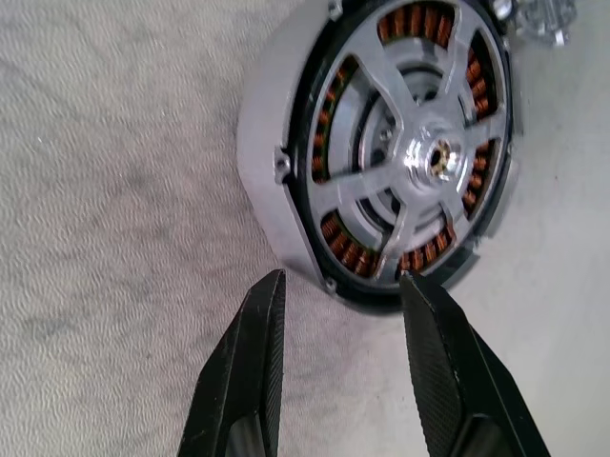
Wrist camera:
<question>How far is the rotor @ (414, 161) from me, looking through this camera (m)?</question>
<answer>0.109 m</answer>
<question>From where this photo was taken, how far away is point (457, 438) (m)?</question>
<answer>0.064 m</answer>
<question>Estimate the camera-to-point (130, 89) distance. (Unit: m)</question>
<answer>0.099 m</answer>
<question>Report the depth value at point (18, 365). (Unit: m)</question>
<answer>0.095 m</answer>
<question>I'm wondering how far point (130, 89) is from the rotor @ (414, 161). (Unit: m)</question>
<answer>0.081 m</answer>
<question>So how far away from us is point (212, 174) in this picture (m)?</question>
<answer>0.114 m</answer>
